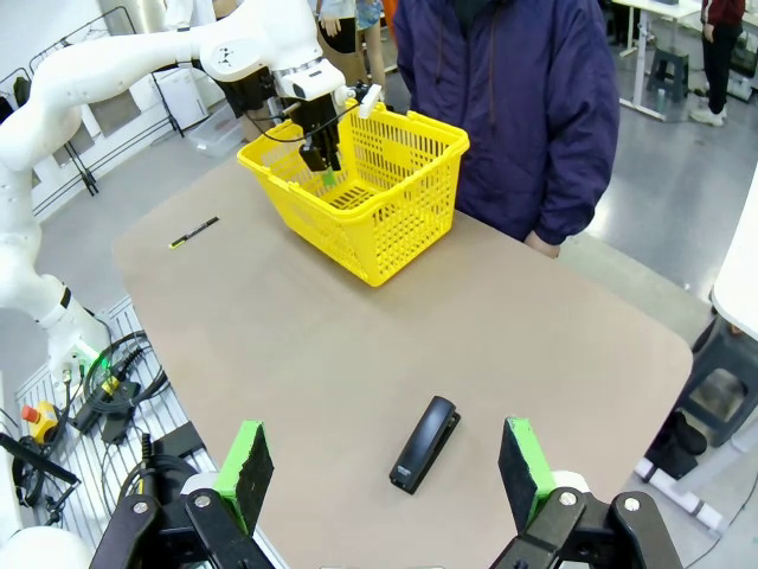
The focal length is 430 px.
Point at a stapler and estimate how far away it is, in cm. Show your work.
Location: (426, 445)
Edges: (398, 488), (449, 402)
Span in pixels = sqrt((449 - 398)**2 + (488 - 402)**2) = 100 px
Physical span ~ 11.7 cm
Depth = focal length * physical span / span in pixels = 430 * 11.7 / 100 = 50.3 cm
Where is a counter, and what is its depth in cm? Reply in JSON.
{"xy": [357, 369], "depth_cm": 61.0}
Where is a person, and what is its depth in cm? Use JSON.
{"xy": [509, 107], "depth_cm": 61.0}
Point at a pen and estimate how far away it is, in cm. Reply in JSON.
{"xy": [192, 232], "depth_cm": 93.1}
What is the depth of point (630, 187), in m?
2.089
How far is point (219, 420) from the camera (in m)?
0.593
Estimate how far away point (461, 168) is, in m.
0.755
